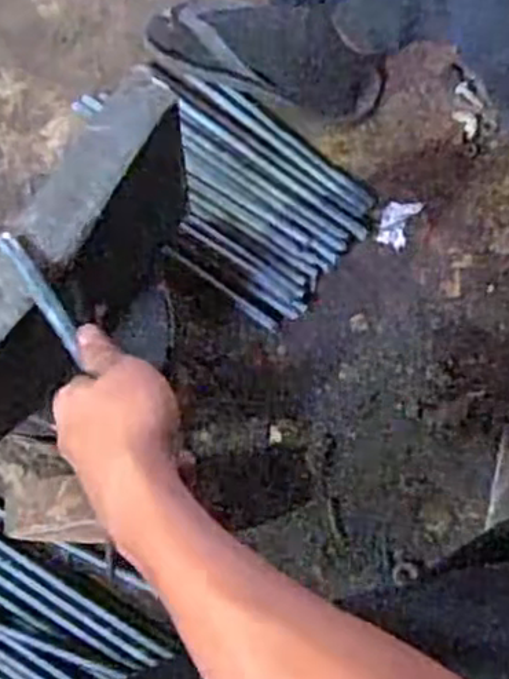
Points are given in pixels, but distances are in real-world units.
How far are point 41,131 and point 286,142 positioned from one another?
277 millimetres

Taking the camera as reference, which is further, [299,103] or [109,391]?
[299,103]

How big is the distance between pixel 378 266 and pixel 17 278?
0.499 meters

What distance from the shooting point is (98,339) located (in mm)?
492

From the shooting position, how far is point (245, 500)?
2.784 ft

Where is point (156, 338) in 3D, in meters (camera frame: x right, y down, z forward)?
(-0.100, -0.001, 0.886)

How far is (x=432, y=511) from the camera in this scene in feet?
2.826

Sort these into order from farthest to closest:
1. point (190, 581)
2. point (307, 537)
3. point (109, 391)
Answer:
point (307, 537) → point (109, 391) → point (190, 581)

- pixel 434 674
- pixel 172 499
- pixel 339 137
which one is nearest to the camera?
pixel 434 674

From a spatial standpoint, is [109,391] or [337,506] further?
[337,506]

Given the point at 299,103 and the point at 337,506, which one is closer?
the point at 337,506

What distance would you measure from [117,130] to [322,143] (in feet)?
1.503

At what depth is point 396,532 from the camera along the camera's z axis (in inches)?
33.46

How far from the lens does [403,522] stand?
0.855 meters

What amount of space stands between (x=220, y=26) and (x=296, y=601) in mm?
781

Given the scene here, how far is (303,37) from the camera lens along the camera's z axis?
0.987 metres

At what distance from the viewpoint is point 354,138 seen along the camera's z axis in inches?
38.81

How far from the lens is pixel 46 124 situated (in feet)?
3.249

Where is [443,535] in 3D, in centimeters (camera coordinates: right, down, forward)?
(18.1, 18.8, 85.2)

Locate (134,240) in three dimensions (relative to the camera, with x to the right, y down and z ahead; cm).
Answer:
(-12.3, -10.1, 89.0)

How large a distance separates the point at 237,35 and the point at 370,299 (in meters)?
0.331

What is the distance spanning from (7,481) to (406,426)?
0.401m

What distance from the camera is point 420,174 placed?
3.221 feet
